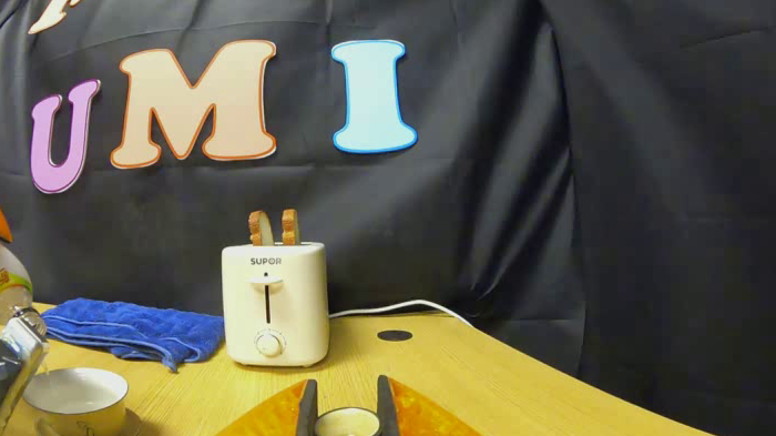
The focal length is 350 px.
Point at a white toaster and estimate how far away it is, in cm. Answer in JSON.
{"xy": [275, 274], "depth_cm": 42.2}
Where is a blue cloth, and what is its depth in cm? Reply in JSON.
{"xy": [142, 333], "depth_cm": 44.6}
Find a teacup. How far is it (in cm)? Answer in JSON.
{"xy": [72, 396], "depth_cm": 19.3}
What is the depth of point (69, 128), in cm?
69.4
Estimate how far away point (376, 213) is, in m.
0.74
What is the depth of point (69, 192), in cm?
69.7
